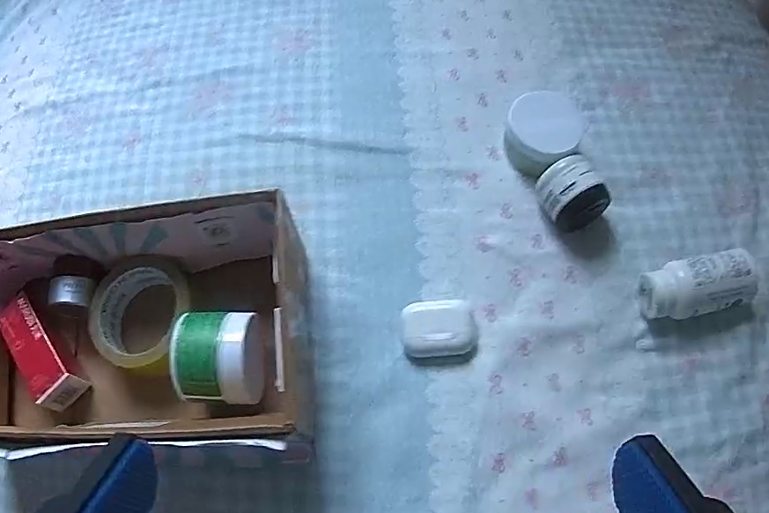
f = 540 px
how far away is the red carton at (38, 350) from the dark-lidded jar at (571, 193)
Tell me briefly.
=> It comes to 17.8 in.
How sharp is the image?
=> Somewhat soft and slightly blurry
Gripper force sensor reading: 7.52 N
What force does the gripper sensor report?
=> The gripper force sensor reports 7.52 N.
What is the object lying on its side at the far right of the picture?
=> A white bottle
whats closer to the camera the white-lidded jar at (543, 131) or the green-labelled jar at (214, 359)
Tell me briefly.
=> The green-labelled jar.
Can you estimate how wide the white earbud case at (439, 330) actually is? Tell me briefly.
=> Somewhere near 2.3 in.
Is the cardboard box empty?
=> No, there are several items inside the cardboard box.
